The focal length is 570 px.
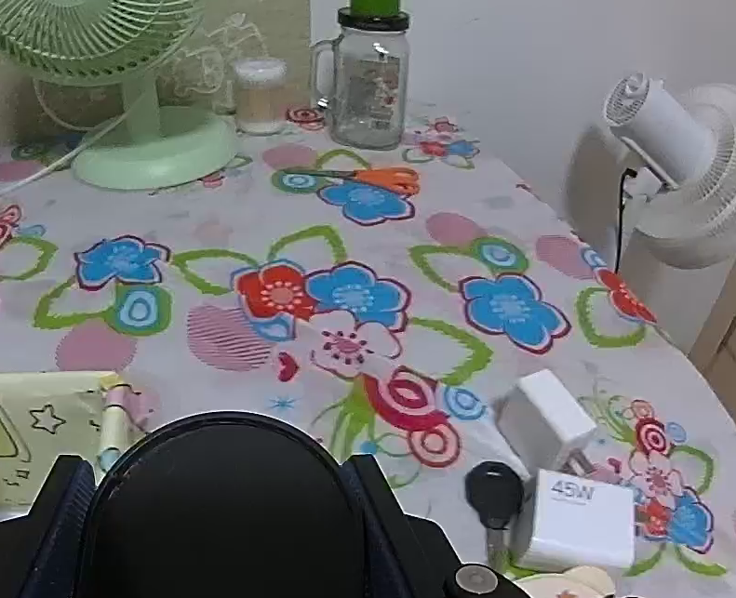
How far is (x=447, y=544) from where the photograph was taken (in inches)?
3.61

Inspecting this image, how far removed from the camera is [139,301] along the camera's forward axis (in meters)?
0.36

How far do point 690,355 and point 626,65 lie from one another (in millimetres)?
864

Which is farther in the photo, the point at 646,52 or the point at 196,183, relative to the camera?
the point at 646,52

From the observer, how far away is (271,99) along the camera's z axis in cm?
57.8

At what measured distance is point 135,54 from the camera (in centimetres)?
39.3

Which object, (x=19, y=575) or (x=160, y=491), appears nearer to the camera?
(x=19, y=575)

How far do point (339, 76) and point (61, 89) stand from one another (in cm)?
31.2

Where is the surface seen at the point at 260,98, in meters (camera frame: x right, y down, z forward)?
(-0.105, -0.213, 0.573)

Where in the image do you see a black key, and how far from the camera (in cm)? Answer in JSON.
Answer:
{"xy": [491, 489], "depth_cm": 27.8}

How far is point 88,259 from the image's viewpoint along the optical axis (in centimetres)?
39.4

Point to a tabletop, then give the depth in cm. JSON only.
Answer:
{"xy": [516, 237], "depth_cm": 47.6}

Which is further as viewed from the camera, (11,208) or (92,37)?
(11,208)

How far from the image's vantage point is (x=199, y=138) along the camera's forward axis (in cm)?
52.8

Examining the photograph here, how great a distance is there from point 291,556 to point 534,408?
213mm

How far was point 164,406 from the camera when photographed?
11.64 inches

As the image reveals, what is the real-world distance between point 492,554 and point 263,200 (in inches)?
13.40

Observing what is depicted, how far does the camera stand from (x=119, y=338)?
33.2 cm

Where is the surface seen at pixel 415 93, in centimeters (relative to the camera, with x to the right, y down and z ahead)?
(7.2, -26.5, 71.6)
